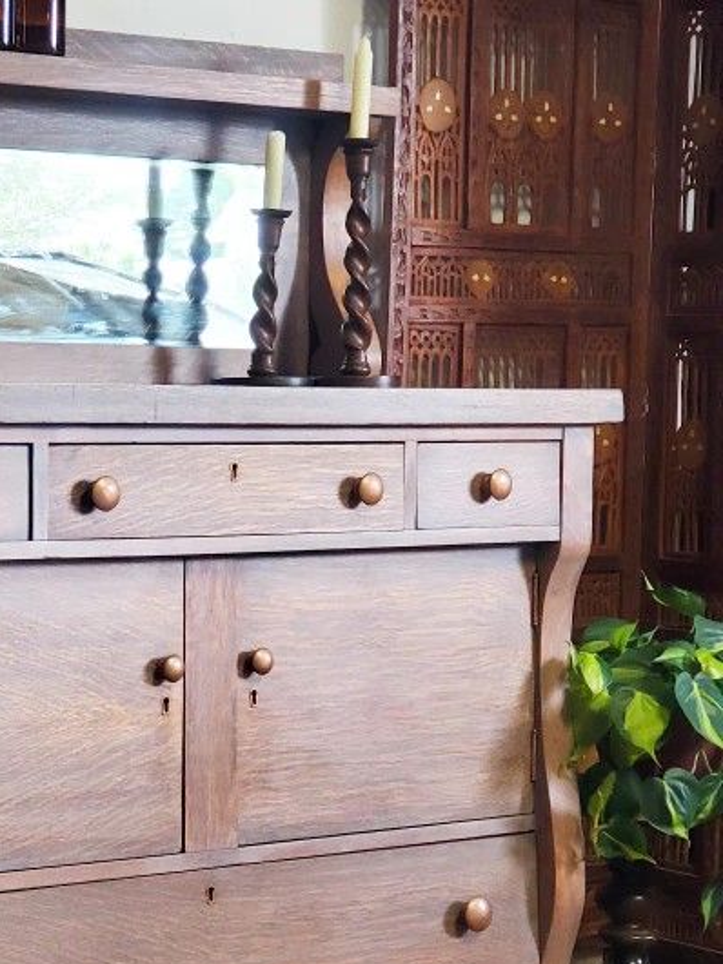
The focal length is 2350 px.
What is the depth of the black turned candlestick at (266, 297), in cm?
311.3
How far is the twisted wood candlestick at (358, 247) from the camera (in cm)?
310.4
